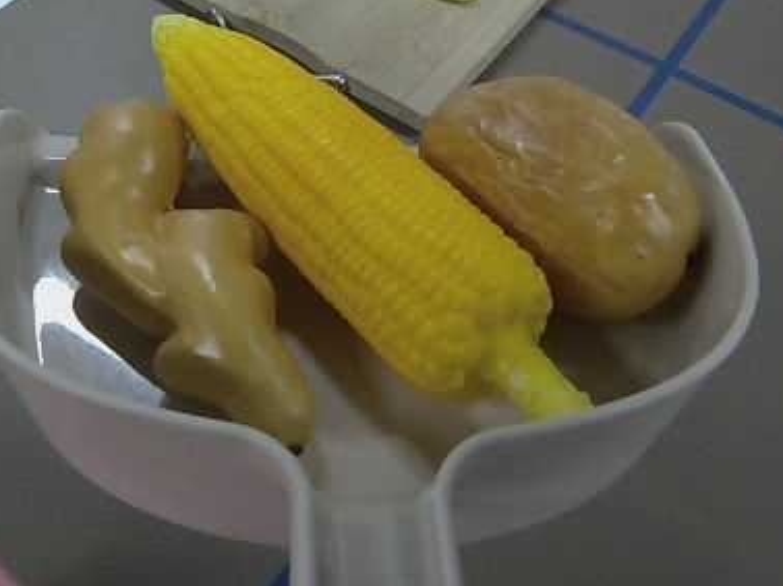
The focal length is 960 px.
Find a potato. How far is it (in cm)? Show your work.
Location: (574, 179)
Edge pixels: (484, 83), (666, 292)
Size in pixels = sqrt((666 - 484)**2 + (292 - 83)**2) = 277 px
Actual size ~ 7.3 cm
Depth = focal length * actual size / size in pixels = 960 * 7.3 / 277 = 25.3 cm
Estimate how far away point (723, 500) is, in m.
0.47
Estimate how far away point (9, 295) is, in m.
0.25
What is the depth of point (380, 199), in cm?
24.3
